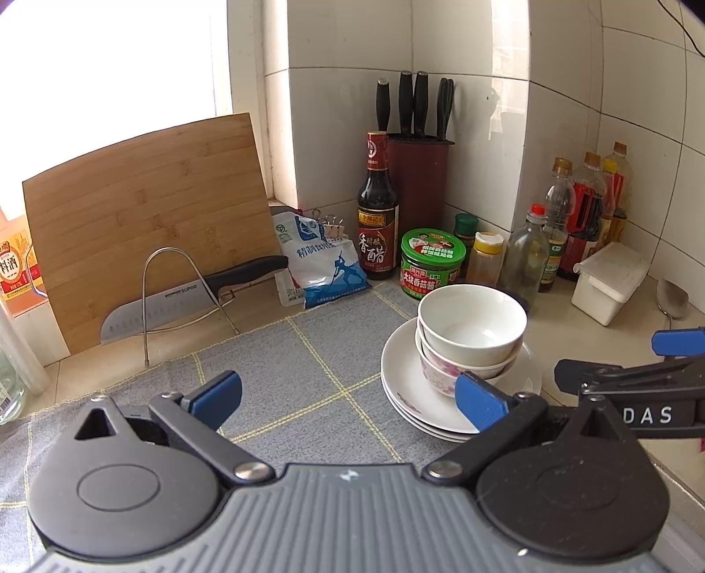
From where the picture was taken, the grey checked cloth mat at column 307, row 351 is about 423 millimetres away.
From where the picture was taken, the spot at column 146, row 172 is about 356 millimetres away.
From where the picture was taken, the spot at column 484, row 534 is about 38 millimetres away.
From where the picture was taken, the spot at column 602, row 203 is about 467 millimetres away.
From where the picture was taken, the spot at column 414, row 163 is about 492 millimetres away.
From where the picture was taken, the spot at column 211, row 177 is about 410 millimetres away.
